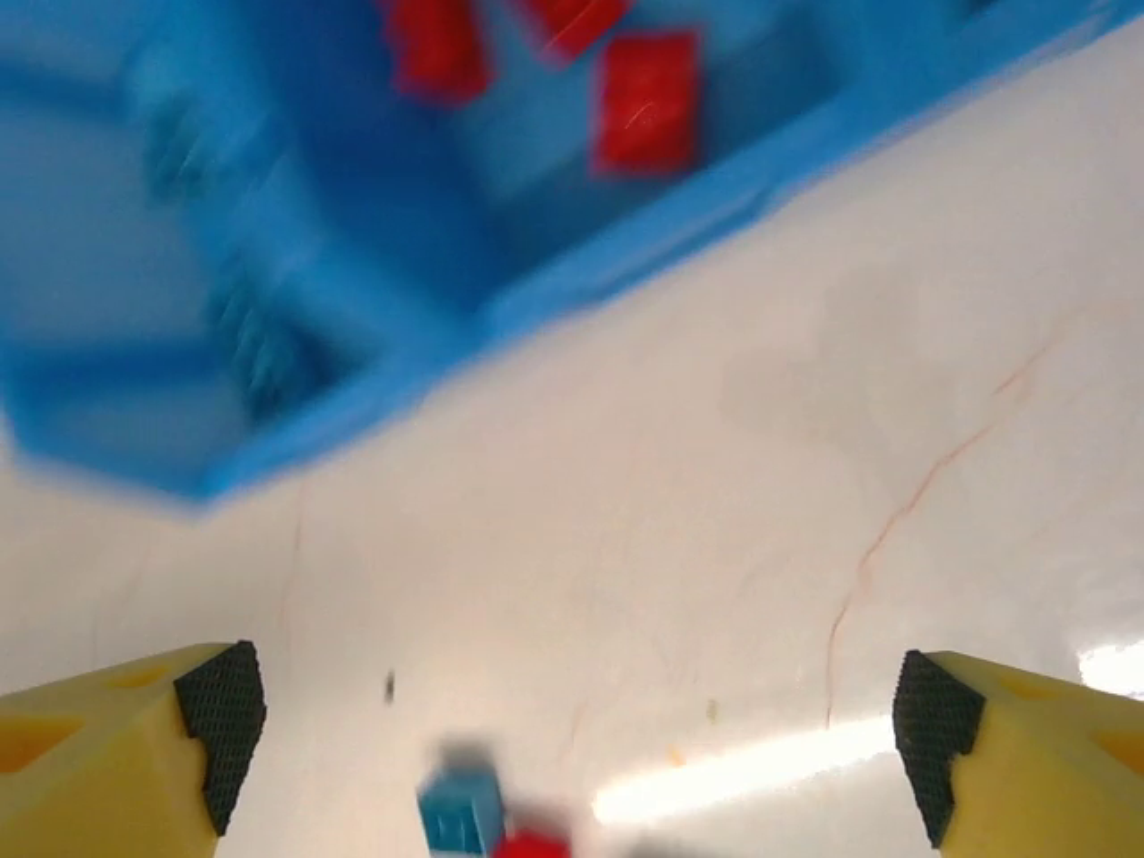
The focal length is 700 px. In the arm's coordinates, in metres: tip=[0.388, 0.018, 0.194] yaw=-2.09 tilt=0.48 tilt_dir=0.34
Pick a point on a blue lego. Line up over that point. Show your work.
Blue lego: at (462, 808)
Where the gripper would land: (757, 447)
Gap right in the image: about -0.120 m
Gap up in the image: about -0.172 m
Image right, in the arm's axes = (cos(yaw), sin(yaw)) = (cos(-2.09), sin(-2.09)) = (-0.496, -0.868)
Image up, in the arm's axes = (-sin(yaw), cos(yaw)) = (0.868, -0.496)
Move = gap right * image right + gap up * image up = -0.120 * (-0.496, -0.868) + (-0.172) * (0.868, -0.496) = (-0.090, 0.189) m
New position = tip + move = (0.388, 0.018) + (-0.090, 0.189) = (0.298, 0.207) m
Distance to move = sqrt((-0.090)^2 + 0.189^2) = 0.209 m
Lined up already (within 0.02 m)? 0.209 >= 0.02, so no
